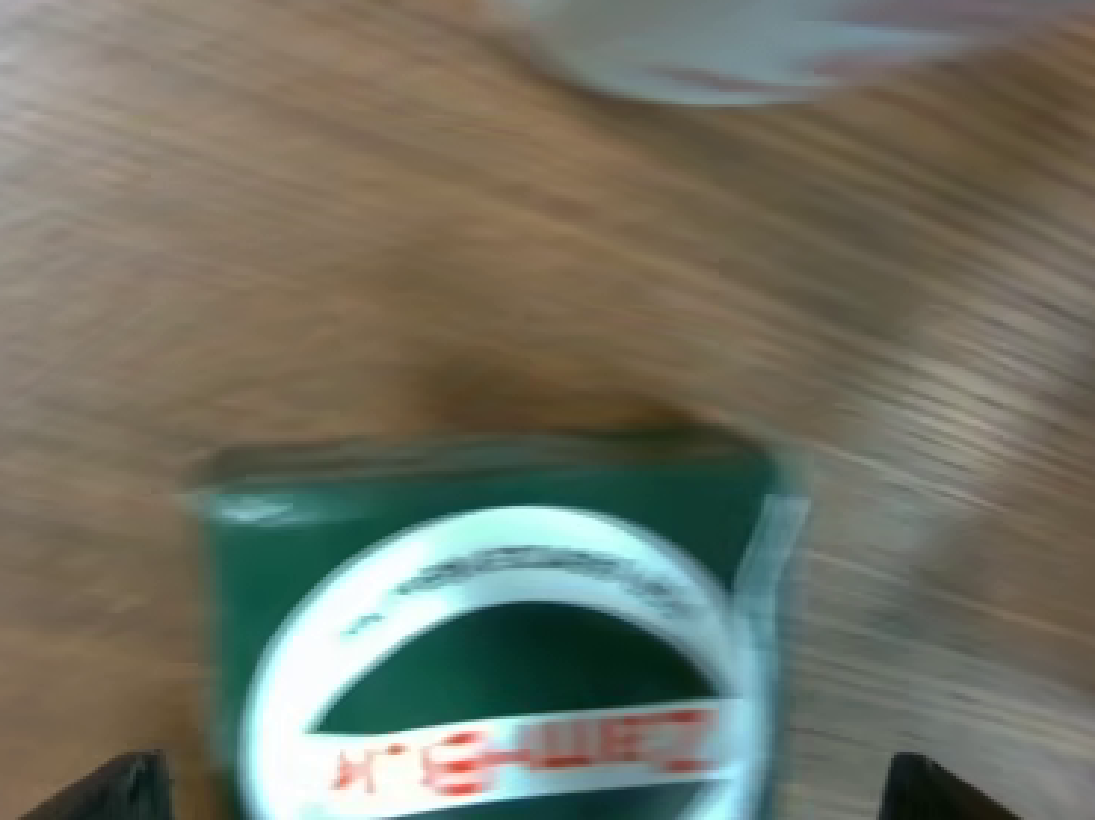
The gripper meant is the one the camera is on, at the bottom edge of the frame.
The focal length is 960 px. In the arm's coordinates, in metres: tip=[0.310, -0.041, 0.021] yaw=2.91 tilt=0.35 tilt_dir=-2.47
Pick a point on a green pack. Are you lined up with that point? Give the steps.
Green pack: at (492, 723)
Going straight down, the gripper lands at: (507, 756)
Gap right in the picture ≈ -0.001 m
Gap up in the picture ≈ 0.004 m
Picture right, in the arm's axes = (cos(yaw), sin(yaw)) = (cos(2.91), sin(2.91)) = (-0.973, 0.230)
Picture up, in the arm's axes = (-sin(yaw), cos(yaw)) = (-0.230, -0.973)
Move = gap right × picture right + gap up × picture up = -0.001 × (-0.973, 0.230) + 0.004 × (-0.230, -0.973) = (0.000, -0.004) m
New position = tip + move = (0.310, -0.041) + (0.000, -0.004) = (0.310, -0.045) m
Distance to move = √(0.000² + (-0.004)²) = 0.004 m
Lined up (within 0.02 m)? 0.004 < 0.02, so yes
